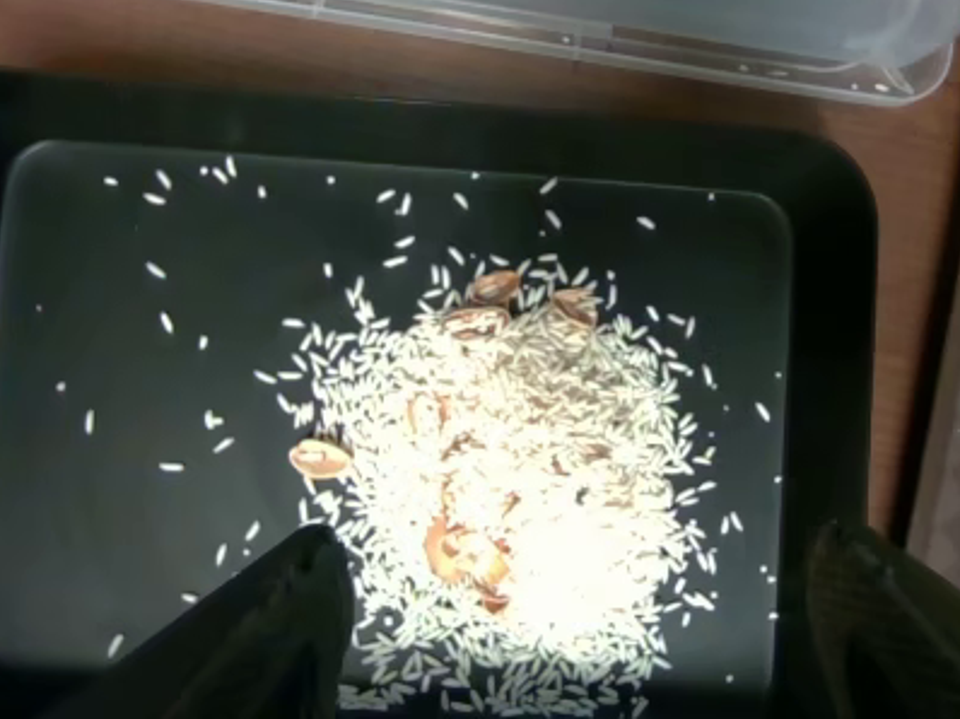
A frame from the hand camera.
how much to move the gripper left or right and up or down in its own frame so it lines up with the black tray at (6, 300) Left 172 millimetres; down 36 millimetres.
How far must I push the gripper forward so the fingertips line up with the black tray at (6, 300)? 139 millimetres.
